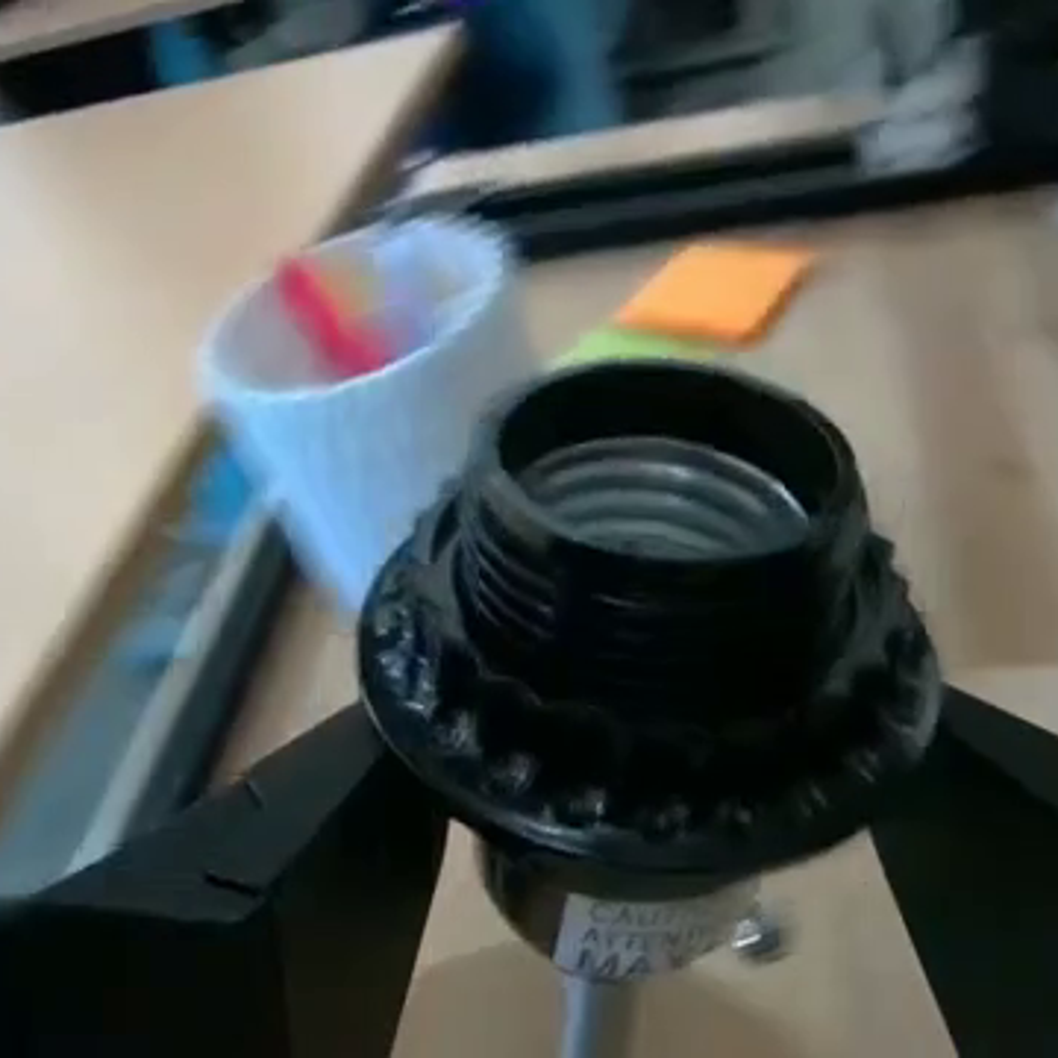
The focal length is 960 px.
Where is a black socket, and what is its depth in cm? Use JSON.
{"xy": [648, 665], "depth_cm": 6.8}
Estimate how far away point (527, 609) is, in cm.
7.0
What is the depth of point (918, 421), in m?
0.408
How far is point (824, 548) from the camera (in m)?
0.069
